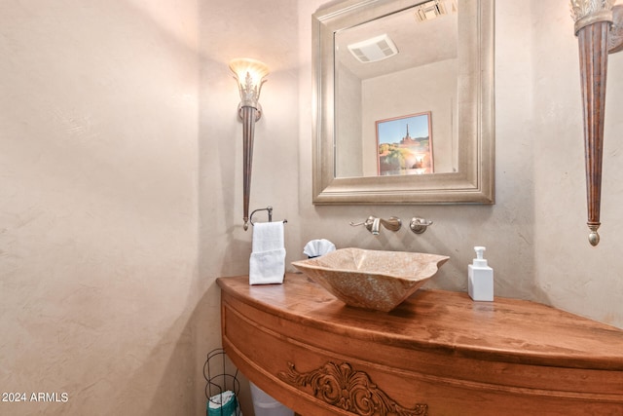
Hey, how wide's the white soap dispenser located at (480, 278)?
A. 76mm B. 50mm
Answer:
A.
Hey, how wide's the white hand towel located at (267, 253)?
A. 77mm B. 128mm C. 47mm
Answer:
B.
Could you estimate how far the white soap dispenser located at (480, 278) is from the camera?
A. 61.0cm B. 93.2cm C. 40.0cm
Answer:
B.
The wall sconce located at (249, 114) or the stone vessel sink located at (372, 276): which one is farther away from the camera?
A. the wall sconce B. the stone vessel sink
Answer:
A.
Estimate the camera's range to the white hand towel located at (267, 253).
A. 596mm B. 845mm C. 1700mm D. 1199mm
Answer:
D.
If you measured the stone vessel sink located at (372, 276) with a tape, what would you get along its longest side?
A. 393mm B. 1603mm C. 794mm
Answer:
A.
